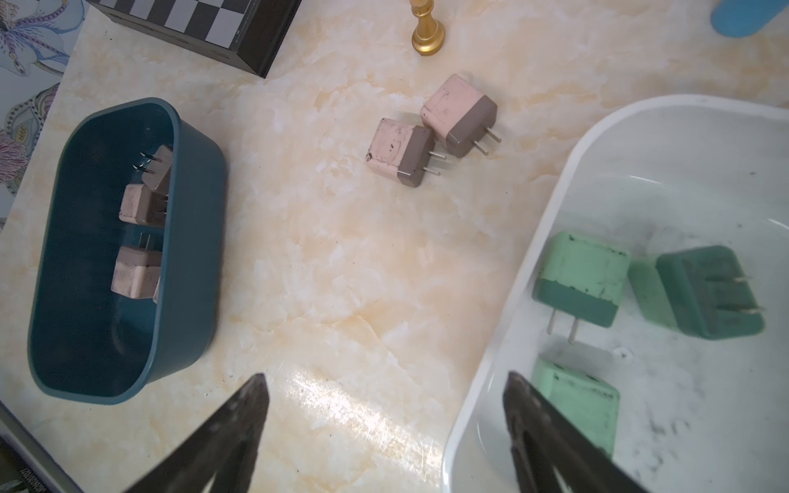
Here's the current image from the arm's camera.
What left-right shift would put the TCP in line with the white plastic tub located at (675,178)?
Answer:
0.193 m right
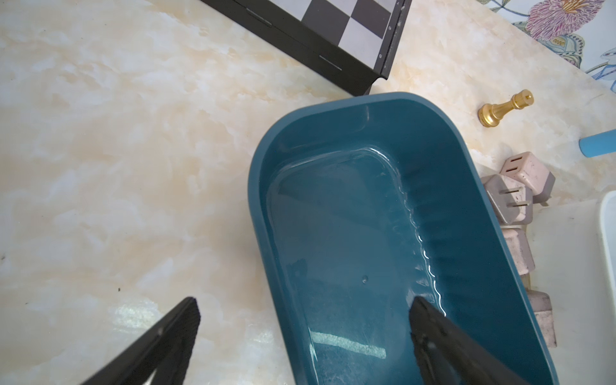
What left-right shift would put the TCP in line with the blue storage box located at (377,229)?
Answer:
0.065 m right
